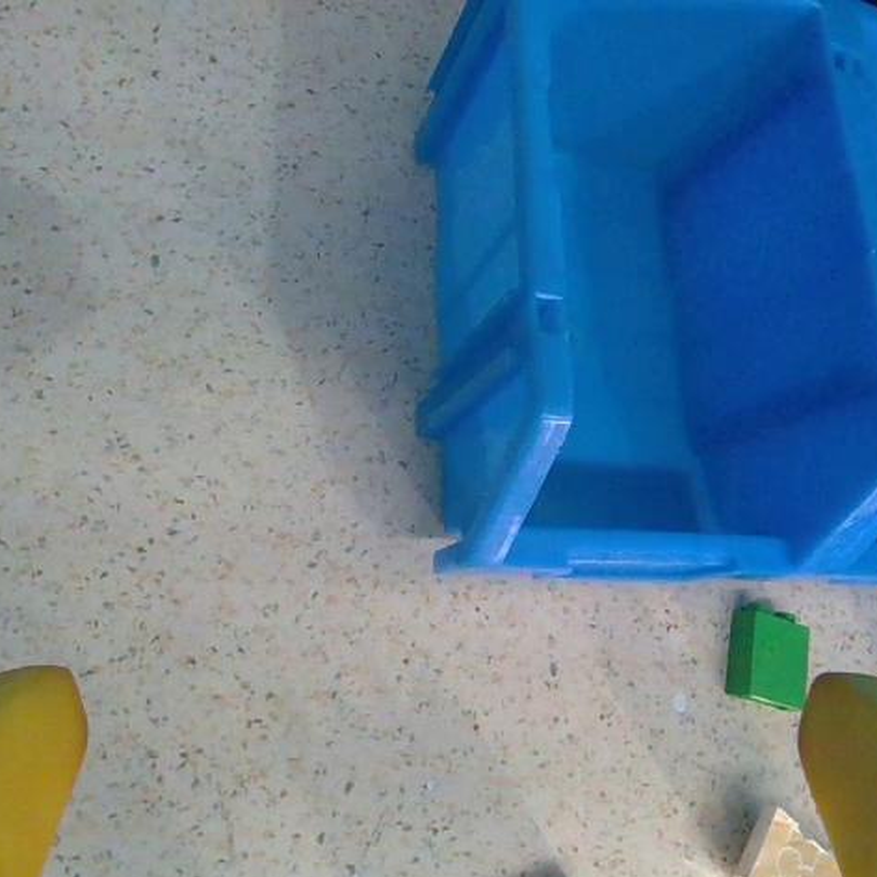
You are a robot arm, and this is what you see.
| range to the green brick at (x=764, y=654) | 0.321 m. |
